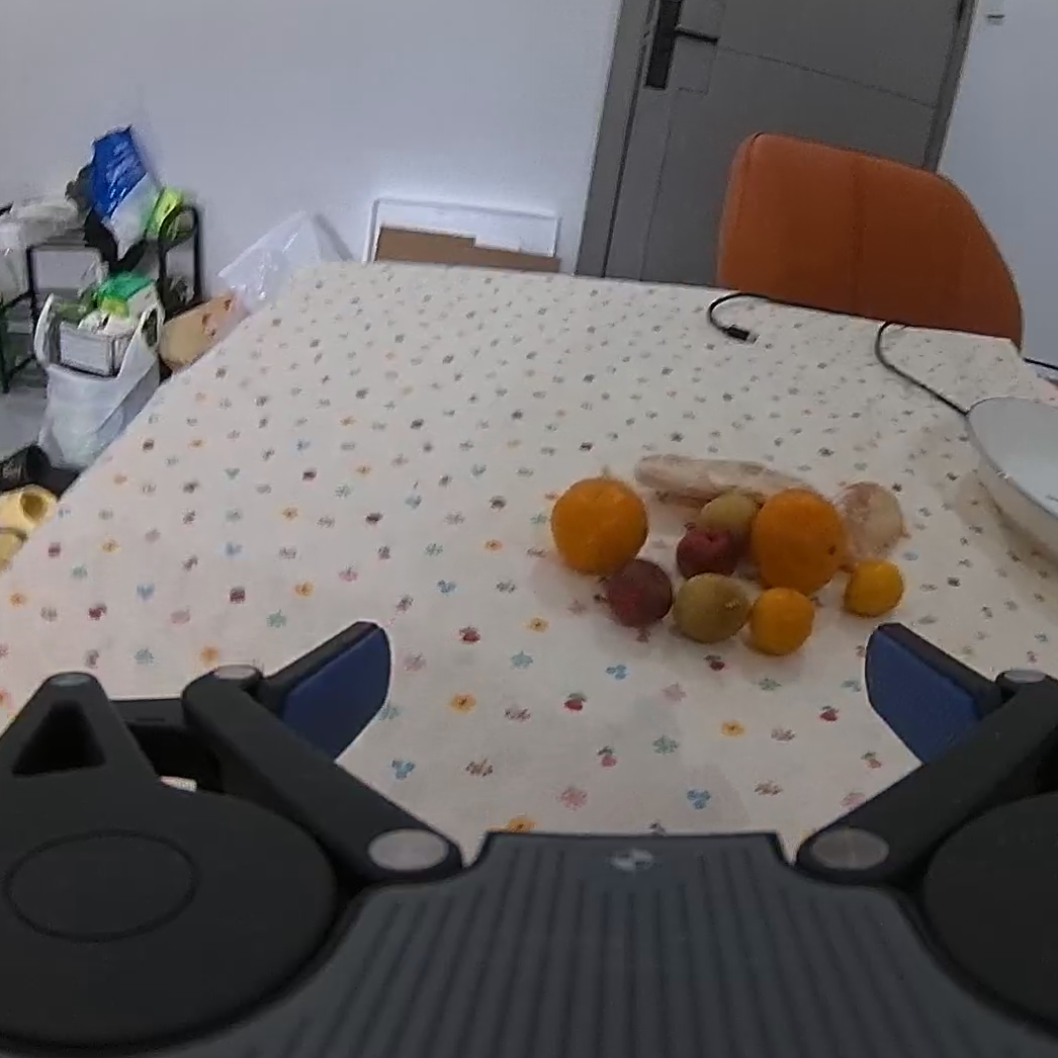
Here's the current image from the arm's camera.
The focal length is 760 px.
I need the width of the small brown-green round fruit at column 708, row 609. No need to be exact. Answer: 3 cm
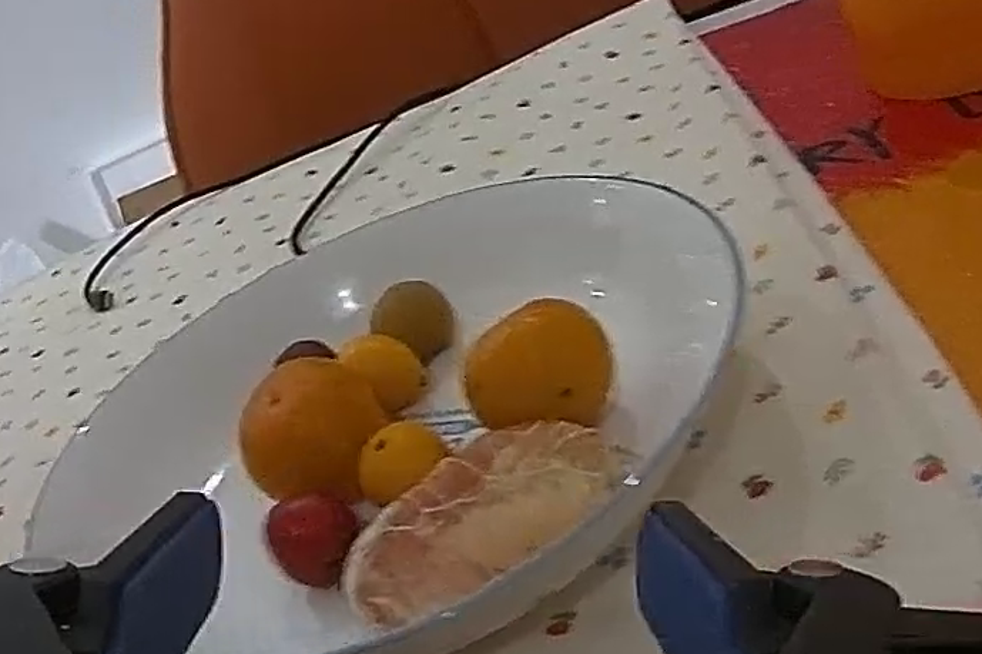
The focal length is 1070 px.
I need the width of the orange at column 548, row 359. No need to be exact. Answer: 4 cm
